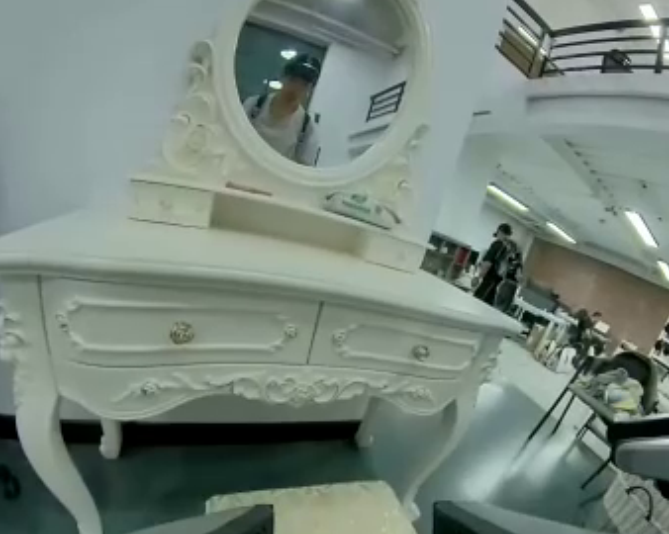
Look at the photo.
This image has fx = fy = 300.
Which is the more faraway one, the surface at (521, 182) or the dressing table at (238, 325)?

Looks like the surface at (521, 182).

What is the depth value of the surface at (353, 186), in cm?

Approximately 82.3 cm.

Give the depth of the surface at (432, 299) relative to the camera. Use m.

The surface at (432, 299) sits about 0.546 m away.

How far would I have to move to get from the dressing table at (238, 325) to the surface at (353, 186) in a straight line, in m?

Approximately 0.535 m.

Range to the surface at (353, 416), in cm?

It's about 110.1 cm away.

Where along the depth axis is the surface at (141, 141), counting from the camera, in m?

Roughly 0.644 m from the viewpoint.

